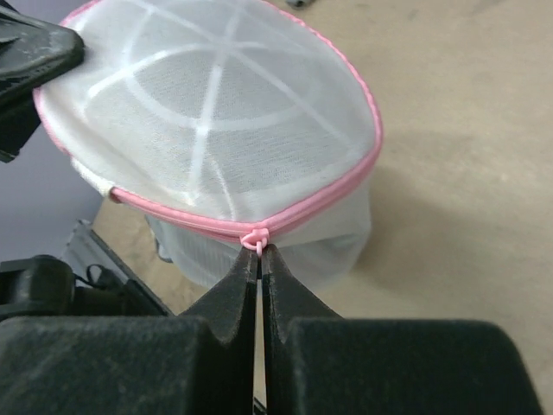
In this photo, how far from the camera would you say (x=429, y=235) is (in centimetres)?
26.8

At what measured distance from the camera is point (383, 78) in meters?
0.346

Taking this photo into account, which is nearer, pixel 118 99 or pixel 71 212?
pixel 118 99

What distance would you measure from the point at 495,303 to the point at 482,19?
21.9cm

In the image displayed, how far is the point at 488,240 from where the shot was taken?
0.796ft

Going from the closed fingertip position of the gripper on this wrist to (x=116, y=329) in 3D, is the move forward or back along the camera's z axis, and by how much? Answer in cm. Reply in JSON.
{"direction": "back", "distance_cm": 11.6}

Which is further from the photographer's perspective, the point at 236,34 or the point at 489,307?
the point at 489,307

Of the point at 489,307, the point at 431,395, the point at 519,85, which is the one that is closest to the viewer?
the point at 431,395

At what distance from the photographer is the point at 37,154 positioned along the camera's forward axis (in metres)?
0.619

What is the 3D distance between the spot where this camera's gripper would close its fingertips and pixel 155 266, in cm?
37.4

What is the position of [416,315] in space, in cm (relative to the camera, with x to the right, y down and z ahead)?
(9.4, 7.3, 25.6)

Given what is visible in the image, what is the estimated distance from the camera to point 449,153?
11.03 inches

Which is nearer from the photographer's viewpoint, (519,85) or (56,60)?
(56,60)

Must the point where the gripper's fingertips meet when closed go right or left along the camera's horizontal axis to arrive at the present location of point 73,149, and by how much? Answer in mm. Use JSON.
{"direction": "left", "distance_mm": 73}

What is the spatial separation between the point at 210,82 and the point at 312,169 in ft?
0.185

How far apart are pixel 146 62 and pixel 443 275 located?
8.66 inches

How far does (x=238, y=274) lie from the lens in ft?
0.355

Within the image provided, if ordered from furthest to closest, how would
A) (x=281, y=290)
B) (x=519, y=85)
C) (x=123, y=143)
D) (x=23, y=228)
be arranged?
(x=23, y=228) → (x=519, y=85) → (x=123, y=143) → (x=281, y=290)

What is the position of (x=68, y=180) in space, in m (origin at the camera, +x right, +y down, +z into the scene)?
(-0.376, -0.049, 0.662)

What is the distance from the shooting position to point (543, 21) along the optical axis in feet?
0.881

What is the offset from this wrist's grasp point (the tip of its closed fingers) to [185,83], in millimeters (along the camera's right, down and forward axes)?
(-31, -69, 7)

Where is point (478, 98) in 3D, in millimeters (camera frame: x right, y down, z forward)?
(148, -80, 280)

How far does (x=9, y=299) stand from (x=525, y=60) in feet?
1.634

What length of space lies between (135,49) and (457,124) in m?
0.231

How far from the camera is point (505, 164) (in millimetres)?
252

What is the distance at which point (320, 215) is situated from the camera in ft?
0.495

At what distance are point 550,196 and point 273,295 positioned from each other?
0.712 feet
